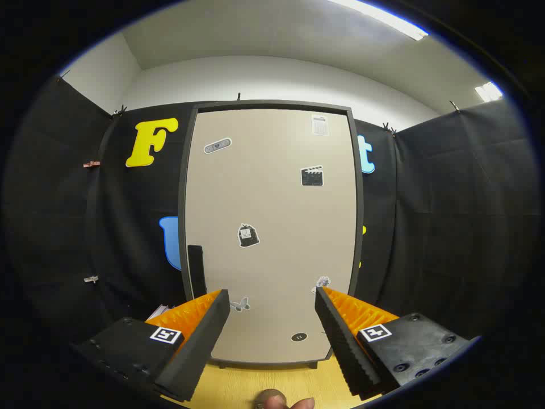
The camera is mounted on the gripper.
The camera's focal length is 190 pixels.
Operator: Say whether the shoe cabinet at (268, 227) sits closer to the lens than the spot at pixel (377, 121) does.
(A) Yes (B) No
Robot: (A)
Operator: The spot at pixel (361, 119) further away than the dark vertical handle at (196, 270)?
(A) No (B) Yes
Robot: (B)
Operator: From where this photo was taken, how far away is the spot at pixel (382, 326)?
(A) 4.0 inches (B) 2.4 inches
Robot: (B)
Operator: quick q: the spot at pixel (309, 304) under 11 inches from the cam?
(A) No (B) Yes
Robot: (A)
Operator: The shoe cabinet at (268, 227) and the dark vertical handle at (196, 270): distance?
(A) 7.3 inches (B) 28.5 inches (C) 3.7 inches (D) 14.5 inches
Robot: (A)
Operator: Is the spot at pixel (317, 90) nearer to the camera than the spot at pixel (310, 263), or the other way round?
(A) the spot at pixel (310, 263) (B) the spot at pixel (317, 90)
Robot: (A)
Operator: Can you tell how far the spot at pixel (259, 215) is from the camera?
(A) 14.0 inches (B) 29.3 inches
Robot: (A)
